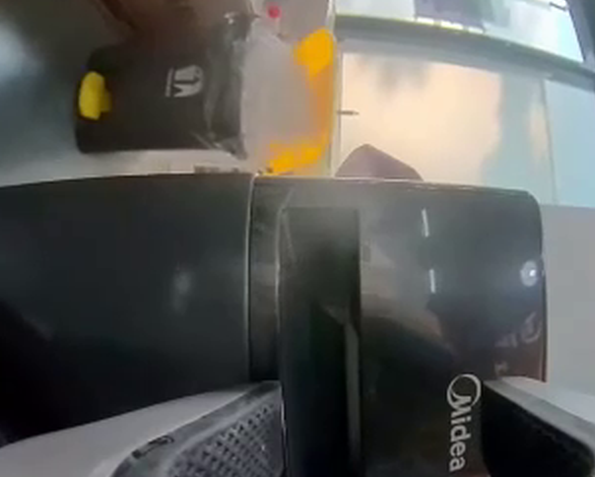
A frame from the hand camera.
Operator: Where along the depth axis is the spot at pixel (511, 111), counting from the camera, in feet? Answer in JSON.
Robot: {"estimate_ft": 4.1}
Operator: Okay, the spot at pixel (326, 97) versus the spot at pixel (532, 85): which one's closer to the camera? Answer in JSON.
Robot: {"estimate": "spot at pixel (326, 97)"}
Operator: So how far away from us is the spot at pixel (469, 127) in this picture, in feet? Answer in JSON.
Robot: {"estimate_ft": 4.2}
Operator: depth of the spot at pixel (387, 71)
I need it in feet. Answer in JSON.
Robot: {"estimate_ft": 4.4}
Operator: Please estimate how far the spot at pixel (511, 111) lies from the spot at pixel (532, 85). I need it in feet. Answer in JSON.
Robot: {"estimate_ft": 0.9}
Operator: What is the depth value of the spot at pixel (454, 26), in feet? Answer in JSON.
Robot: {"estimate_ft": 4.2}
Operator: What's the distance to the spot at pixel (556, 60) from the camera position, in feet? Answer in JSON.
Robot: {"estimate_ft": 3.8}
